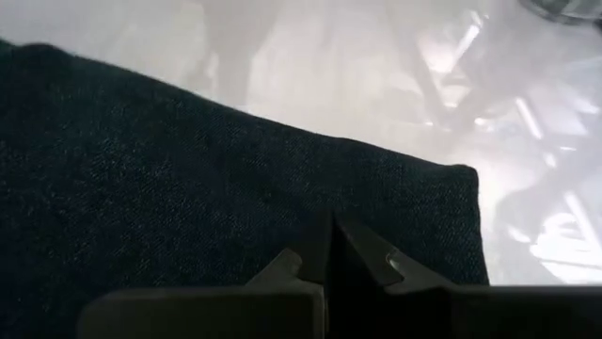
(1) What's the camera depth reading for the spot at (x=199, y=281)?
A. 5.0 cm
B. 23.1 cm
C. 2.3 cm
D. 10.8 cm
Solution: D
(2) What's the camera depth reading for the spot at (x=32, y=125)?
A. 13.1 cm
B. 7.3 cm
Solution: A
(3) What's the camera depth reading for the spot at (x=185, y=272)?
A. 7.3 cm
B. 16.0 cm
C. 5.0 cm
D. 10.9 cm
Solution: D
